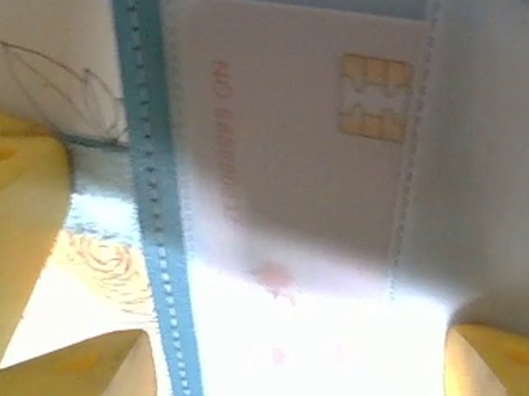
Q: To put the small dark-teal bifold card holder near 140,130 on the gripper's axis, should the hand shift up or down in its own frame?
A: up
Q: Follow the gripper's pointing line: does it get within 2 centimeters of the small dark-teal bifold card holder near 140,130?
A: no
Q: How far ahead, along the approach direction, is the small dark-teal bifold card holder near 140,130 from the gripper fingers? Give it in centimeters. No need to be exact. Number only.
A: 2
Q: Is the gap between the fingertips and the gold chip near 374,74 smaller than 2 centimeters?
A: no
